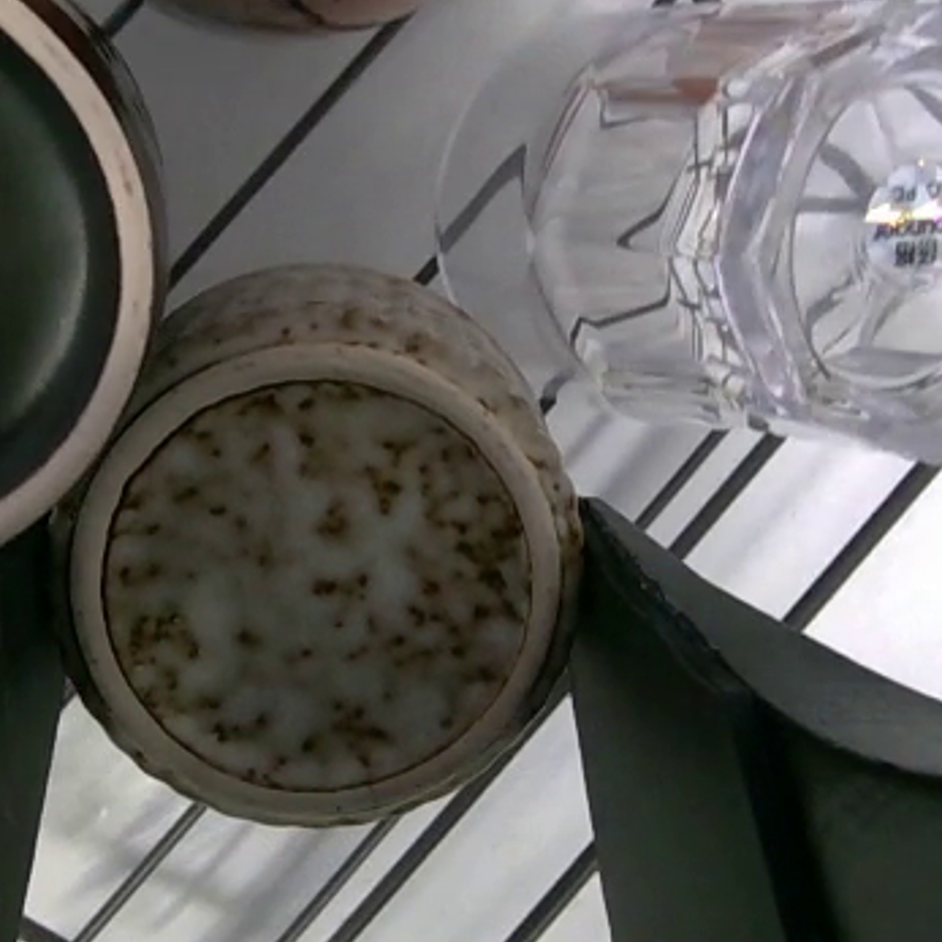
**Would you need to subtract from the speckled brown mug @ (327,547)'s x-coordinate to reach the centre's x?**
no

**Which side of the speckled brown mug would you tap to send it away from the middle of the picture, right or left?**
right

